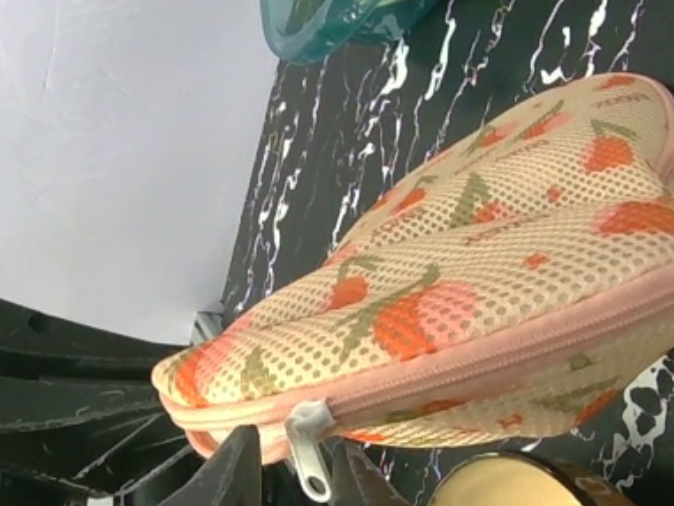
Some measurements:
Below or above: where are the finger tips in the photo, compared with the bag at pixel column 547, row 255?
In the photo, the finger tips are below the bag at pixel column 547, row 255.

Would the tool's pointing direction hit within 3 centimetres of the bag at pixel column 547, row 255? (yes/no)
no

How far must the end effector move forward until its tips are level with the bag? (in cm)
4.8 centimetres more.

